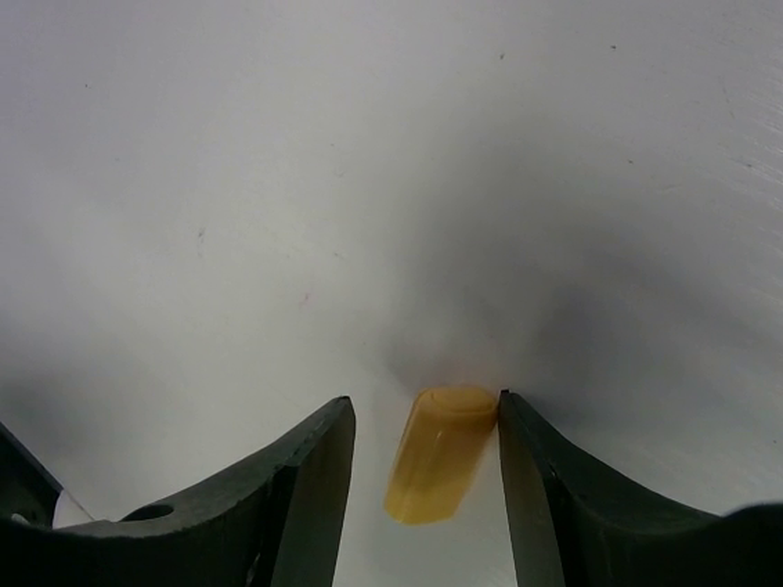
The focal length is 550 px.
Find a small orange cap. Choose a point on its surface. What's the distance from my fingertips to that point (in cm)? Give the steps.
Where the fingertips would meet: at (426, 407), depth ≈ 14.9 cm
Small orange cap: at (450, 425), depth ≈ 14.1 cm
Ahead = object depth - fingertip depth = 14.1 - 14.9 = -0.8 cm
Right of the fingertips ≈ 0.6 cm
Down from the fingertips ≈ 0.4 cm
Total distance = sqrt(ahead^2 + right^2 + down^2) = sqrt((-0.8)^2 + 0.6^2 + 0.4^2) = 1.1 cm
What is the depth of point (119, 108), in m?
0.20
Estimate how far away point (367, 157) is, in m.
0.15
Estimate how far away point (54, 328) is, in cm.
26.0
